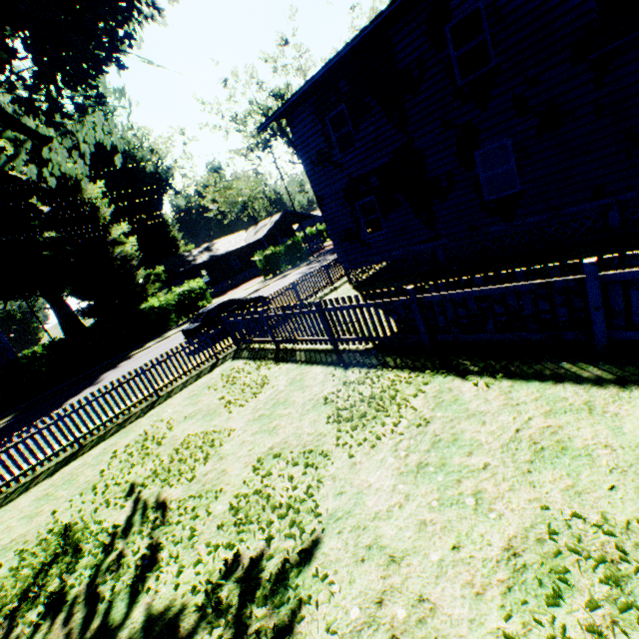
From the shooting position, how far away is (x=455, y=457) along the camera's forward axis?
4180mm

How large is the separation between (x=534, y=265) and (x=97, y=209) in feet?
103

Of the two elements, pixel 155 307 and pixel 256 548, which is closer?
pixel 256 548

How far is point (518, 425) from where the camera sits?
4.26m

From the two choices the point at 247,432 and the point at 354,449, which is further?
the point at 247,432

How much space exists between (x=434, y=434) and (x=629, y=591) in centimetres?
237

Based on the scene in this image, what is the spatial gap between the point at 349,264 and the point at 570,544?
1347cm

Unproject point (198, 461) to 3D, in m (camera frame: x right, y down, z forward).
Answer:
(-2.45, 2.88, 6.46)

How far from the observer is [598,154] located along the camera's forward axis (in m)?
8.38

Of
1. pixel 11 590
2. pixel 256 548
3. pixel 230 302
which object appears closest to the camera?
pixel 256 548

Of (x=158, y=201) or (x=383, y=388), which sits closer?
(x=383, y=388)

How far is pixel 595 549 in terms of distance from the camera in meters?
2.76

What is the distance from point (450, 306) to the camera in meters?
6.30

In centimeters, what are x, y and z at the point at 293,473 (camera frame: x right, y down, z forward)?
(-42, 245, 508)

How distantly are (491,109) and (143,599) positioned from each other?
13255 millimetres

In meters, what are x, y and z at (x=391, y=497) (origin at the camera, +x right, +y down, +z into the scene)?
(0.91, 2.23, 4.00)

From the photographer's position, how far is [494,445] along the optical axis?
412 cm

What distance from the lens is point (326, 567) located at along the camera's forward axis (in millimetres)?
3479

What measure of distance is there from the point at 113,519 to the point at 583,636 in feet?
22.1

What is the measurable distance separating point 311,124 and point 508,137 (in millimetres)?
7734

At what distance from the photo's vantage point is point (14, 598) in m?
4.81

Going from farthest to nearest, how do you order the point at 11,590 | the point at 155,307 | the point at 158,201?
the point at 158,201 > the point at 155,307 > the point at 11,590

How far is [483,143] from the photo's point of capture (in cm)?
988
